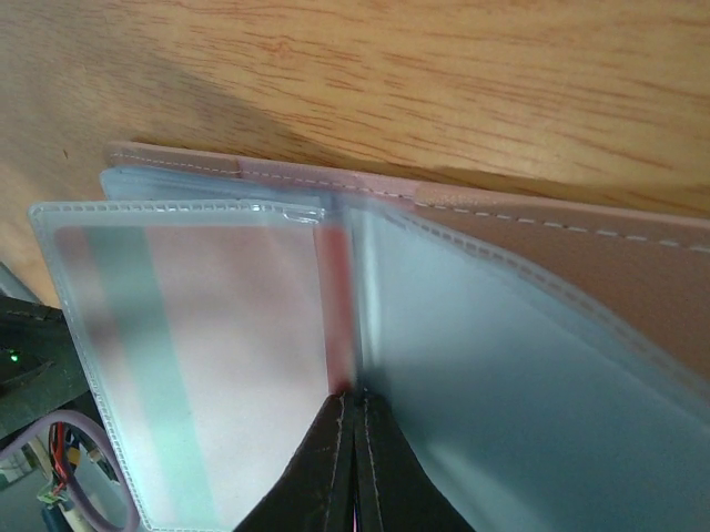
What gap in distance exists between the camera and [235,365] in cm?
10.5

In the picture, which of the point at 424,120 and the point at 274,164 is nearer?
the point at 424,120

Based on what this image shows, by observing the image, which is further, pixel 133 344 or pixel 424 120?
pixel 133 344

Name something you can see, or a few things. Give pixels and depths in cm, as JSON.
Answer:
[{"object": "thin red strip", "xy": [340, 298], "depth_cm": 8.7}]

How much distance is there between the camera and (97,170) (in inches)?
5.59

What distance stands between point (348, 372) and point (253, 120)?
5.5cm

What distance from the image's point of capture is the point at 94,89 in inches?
4.82

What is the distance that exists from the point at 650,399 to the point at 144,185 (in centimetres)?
12.1

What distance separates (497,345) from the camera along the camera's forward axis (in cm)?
6.8

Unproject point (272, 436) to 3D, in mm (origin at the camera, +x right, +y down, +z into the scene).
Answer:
(-20, 44, 111)

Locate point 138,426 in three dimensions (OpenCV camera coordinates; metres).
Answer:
(-0.062, 0.047, 0.125)

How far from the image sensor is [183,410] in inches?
4.61

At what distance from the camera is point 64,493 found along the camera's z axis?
30.3cm

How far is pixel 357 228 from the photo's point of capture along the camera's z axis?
7.9cm

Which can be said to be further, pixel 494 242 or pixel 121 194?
pixel 121 194

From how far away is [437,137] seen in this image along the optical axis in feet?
0.20

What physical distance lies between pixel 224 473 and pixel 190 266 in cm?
6.3

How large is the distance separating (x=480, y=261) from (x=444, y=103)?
2.3 centimetres
